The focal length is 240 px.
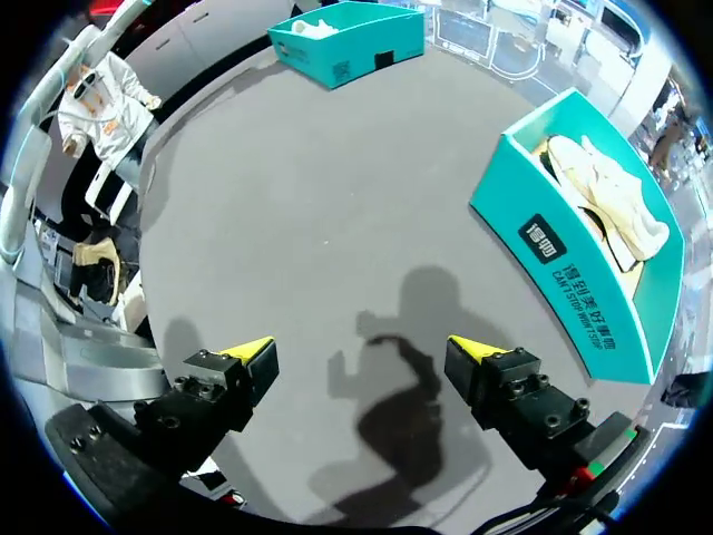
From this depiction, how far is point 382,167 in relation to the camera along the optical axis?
13.77 inches

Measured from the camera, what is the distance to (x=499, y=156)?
0.198 metres

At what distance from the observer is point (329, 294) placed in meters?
0.304

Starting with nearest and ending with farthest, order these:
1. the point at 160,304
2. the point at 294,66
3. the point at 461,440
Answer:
the point at 461,440 < the point at 160,304 < the point at 294,66

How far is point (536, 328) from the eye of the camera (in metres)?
0.244

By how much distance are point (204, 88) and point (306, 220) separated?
0.912 metres

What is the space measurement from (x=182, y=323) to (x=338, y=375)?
302 millimetres

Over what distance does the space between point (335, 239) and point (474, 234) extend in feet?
0.629

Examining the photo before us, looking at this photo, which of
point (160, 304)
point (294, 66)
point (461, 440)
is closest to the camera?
point (461, 440)

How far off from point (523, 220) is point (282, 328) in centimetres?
33.3

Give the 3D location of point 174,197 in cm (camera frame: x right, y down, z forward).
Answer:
(-45.1, -14.1, 42.6)

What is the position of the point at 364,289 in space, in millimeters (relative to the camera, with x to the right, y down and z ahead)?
(4, 42, 299)

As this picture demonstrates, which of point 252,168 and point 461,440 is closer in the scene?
point 461,440

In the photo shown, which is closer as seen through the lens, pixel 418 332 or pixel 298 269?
pixel 418 332

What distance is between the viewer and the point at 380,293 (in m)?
0.295

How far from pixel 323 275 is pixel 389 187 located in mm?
159

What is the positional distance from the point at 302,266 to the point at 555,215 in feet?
1.033

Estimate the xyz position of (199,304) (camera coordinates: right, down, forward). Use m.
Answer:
(-0.277, 0.083, 0.331)

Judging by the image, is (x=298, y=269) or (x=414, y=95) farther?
(x=414, y=95)

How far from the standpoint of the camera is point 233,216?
370 mm

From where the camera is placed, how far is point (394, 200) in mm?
330

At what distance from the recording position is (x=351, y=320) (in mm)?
290

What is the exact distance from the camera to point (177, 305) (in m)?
0.338
